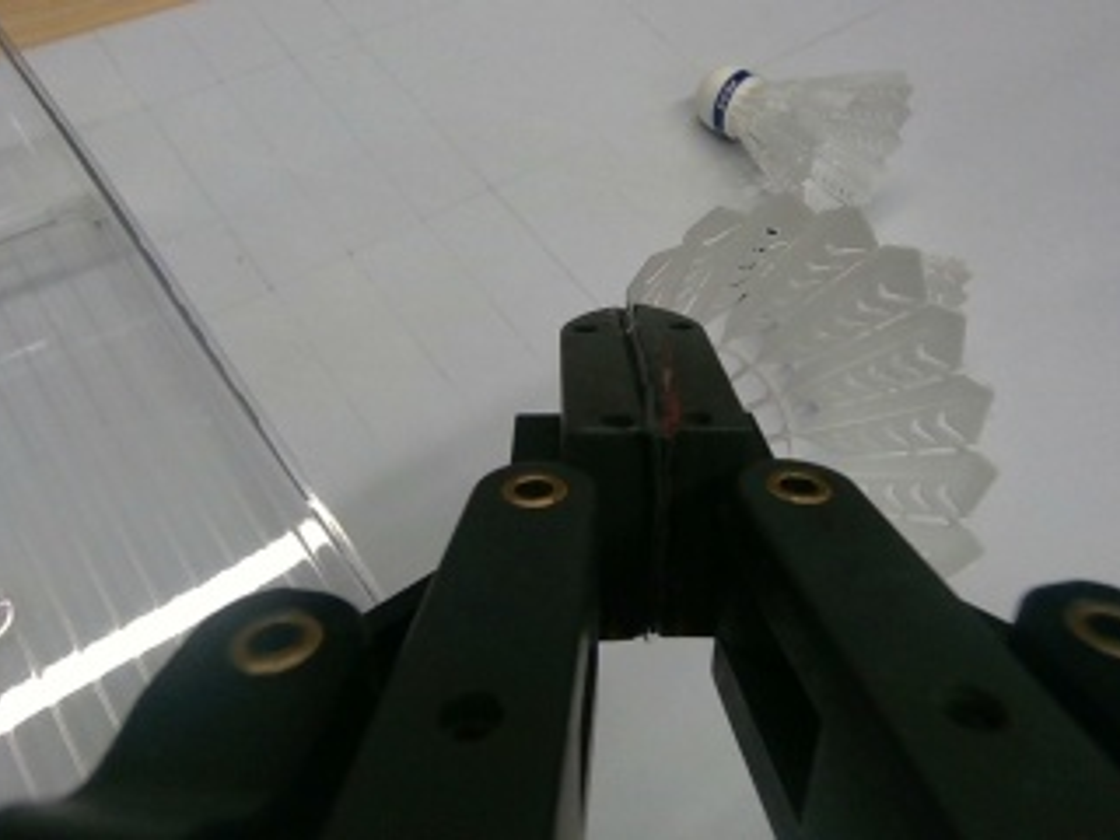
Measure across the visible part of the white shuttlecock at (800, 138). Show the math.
Actual span ≈ 6.9 cm
Edge pixels: (720, 135), (899, 143)
Apparent span = √((899 - 720)² + (143 - 135)²) = 179 px
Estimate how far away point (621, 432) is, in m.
0.091
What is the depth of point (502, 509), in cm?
7.7
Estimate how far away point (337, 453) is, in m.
0.233
